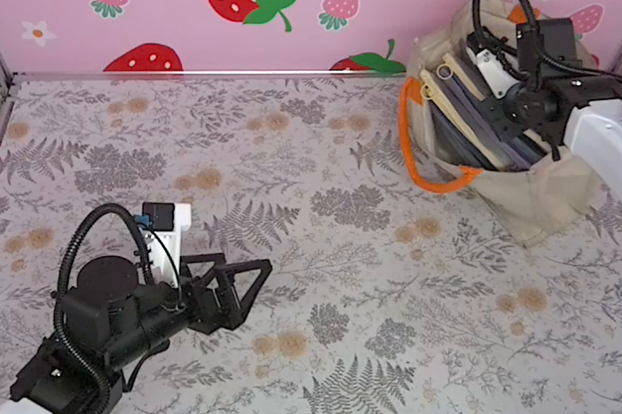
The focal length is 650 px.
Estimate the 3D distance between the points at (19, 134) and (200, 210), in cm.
37.6
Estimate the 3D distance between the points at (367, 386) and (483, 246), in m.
0.294
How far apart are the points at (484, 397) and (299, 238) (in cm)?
34.2
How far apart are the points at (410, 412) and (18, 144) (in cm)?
77.4
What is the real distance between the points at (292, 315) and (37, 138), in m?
0.553
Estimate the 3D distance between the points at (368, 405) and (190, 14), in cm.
71.8
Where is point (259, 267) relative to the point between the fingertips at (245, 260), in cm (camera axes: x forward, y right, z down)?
-5.1, 1.8, -0.2
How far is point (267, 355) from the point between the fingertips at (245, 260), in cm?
20.3
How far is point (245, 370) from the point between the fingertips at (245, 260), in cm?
20.5
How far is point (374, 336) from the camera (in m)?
0.916
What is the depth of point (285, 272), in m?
0.982
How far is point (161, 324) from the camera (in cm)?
67.4
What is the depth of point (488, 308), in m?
0.942
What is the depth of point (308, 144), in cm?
114.2
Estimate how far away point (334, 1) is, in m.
1.153
